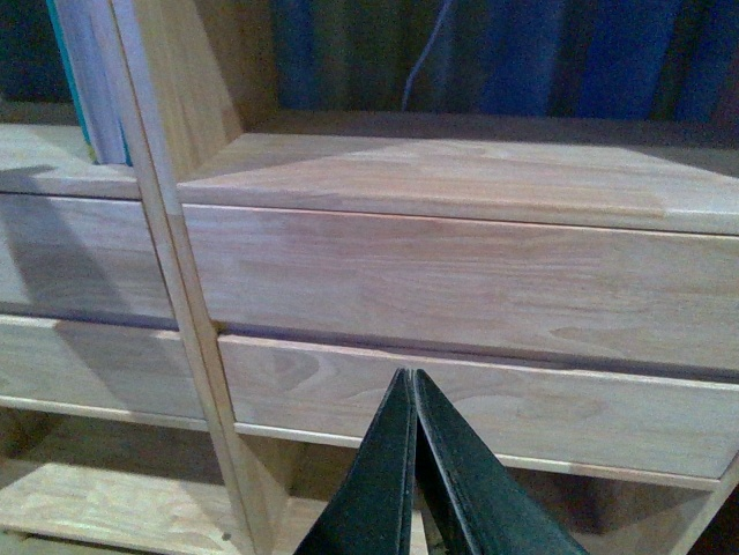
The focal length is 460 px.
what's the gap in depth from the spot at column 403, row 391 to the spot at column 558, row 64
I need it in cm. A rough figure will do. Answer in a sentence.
The distance from the camera to the spot at column 558, row 64 exceeds that to the spot at column 403, row 391 by 55 cm.
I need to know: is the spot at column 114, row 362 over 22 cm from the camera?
Yes.
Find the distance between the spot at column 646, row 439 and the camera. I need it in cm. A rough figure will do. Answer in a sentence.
The distance from the camera to the spot at column 646, row 439 is 48 cm.
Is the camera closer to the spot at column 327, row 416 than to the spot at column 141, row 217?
No.
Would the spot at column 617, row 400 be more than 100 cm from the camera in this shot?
No.
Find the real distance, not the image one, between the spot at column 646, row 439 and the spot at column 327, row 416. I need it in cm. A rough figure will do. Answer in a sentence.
distance from the spot at column 646, row 439 to the spot at column 327, row 416 is roughly 34 cm
